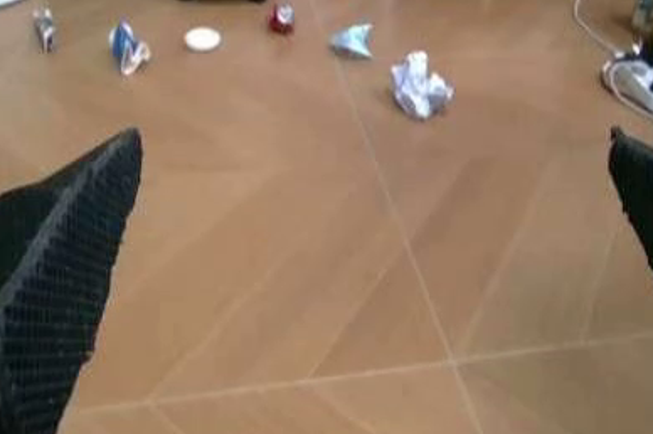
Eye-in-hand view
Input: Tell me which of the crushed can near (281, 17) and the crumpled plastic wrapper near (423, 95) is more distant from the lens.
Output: the crushed can
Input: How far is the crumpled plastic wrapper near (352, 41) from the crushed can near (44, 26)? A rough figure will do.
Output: 0.77 meters
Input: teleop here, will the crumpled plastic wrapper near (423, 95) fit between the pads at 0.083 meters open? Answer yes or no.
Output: no
